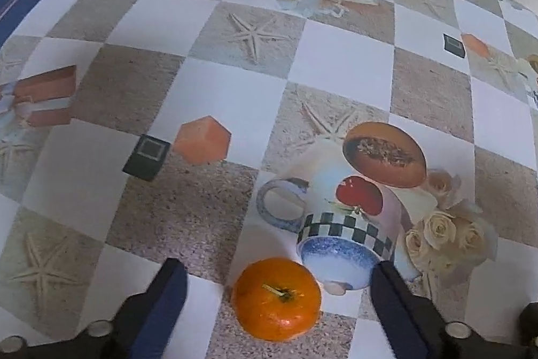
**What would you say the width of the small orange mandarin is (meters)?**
roughly 0.036 metres

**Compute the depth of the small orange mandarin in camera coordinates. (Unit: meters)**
roughly 0.123 metres

